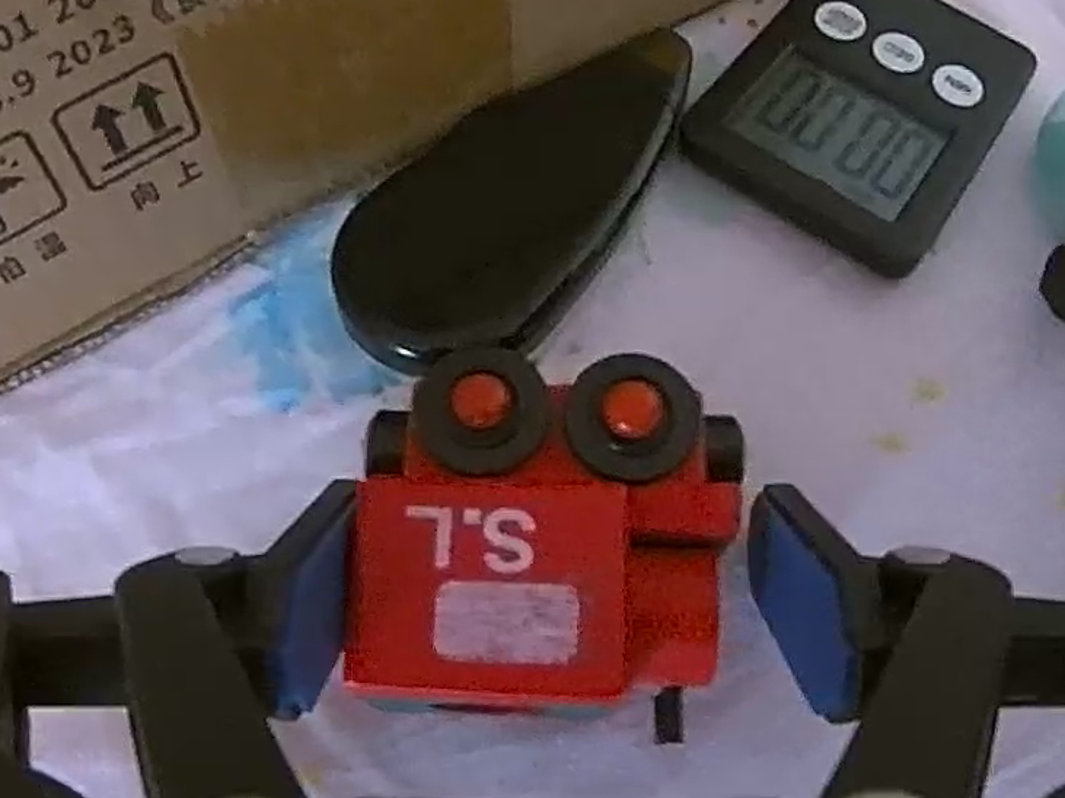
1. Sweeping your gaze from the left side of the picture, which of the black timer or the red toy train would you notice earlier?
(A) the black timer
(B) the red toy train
(B) the red toy train
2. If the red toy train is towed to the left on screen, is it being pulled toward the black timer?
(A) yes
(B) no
(B) no
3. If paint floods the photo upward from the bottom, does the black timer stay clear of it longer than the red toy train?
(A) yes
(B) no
(A) yes
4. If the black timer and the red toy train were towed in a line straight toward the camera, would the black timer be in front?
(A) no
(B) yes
(A) no
